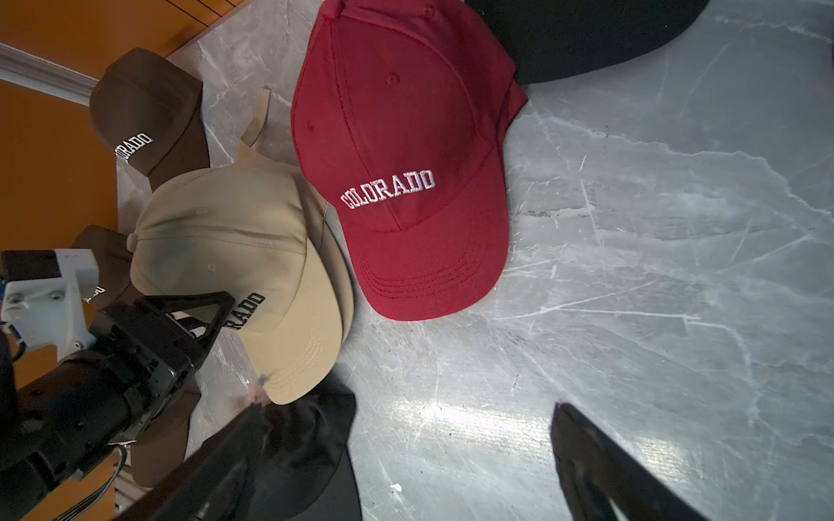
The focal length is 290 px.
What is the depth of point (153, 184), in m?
0.474
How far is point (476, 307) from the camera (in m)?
0.272
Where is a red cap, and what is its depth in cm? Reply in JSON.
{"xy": [409, 100], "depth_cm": 19.0}
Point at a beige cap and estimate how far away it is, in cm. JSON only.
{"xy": [221, 229], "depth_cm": 29.7}
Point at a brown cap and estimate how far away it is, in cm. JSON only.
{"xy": [146, 96], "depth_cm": 41.6}
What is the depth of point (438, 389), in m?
0.289
